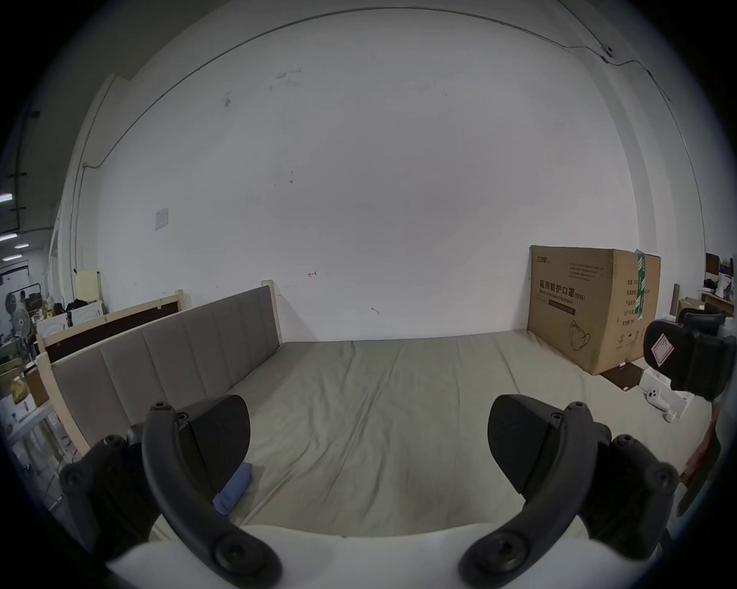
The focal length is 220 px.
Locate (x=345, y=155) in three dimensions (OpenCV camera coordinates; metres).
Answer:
(-0.125, -0.758, 1.040)

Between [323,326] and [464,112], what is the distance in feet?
4.999

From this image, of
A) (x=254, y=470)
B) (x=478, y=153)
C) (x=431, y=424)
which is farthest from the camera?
(x=478, y=153)

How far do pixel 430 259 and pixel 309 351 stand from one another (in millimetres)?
794

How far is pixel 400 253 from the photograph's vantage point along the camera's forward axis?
3.660 ft

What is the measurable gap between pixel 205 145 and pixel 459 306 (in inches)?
81.82

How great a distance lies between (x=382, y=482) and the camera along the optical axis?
0.359 metres

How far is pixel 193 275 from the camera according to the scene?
1268 millimetres

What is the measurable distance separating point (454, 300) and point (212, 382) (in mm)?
1193

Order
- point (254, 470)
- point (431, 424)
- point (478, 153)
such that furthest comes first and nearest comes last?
1. point (478, 153)
2. point (431, 424)
3. point (254, 470)

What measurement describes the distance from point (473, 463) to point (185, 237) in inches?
78.55

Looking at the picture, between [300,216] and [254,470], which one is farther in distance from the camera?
[300,216]

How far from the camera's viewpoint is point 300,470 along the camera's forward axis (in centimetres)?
38.9

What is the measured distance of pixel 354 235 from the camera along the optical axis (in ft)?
3.678

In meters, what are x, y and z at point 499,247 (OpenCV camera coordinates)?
(0.715, -0.260, 1.050)

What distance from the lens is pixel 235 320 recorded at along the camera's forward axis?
835mm

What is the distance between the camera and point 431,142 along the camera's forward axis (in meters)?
0.978

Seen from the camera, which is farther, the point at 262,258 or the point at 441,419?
the point at 262,258

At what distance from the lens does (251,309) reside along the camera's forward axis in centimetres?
95.6

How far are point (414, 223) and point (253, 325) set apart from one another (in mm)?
955

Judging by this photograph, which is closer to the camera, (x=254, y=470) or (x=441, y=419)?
(x=254, y=470)

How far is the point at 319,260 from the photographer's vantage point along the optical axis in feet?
3.817

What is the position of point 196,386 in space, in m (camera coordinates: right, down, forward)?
(-0.595, 0.319, 0.561)
